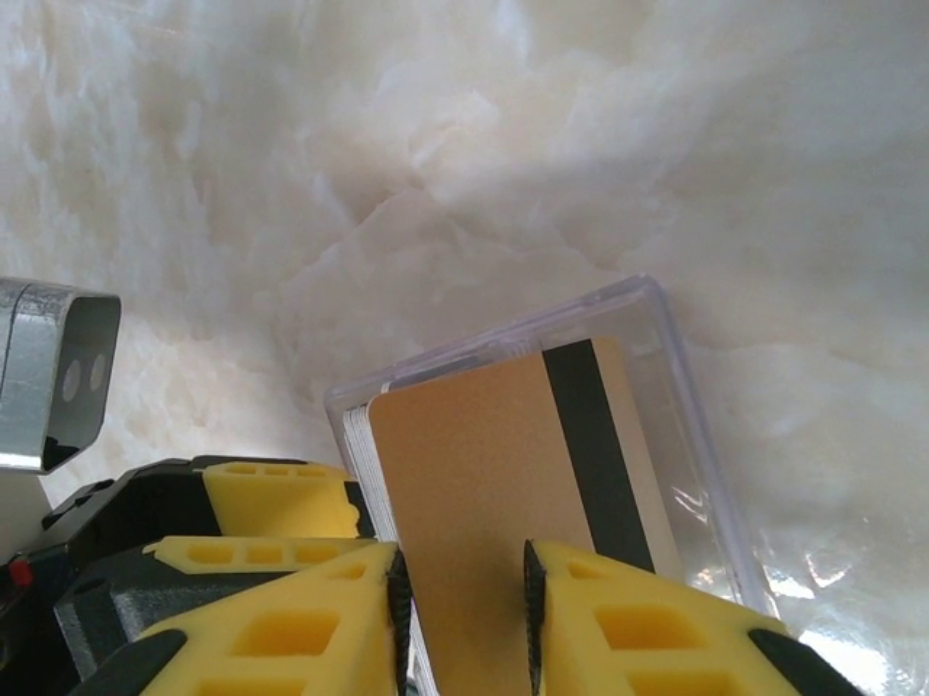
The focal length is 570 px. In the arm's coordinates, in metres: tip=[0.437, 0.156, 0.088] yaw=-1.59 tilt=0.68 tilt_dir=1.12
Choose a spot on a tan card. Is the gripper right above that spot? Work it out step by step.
Tan card: at (479, 492)
Where the gripper would land: (468, 569)
Error right in the picture ≈ 0.001 m
Error up in the picture ≈ 0.013 m
Picture right, in the arm's axes = (cos(yaw), sin(yaw)) = (cos(-1.59), sin(-1.59)) = (-0.019, -1.000)
Picture up, in the arm's axes = (-sin(yaw), cos(yaw)) = (1.000, -0.019)
Move = error right × picture right + error up × picture up = 0.001 × (-0.019, -1.000) + 0.013 × (1.000, -0.019) = (0.013, -0.001) m
New position = tip + move = (0.437, 0.156) + (0.013, -0.001) = (0.450, 0.155) m
Distance to move = √(0.013² + (-0.001)²) = 0.013 m
Lined up (within 0.02 m)? 0.013 < 0.02, so yes
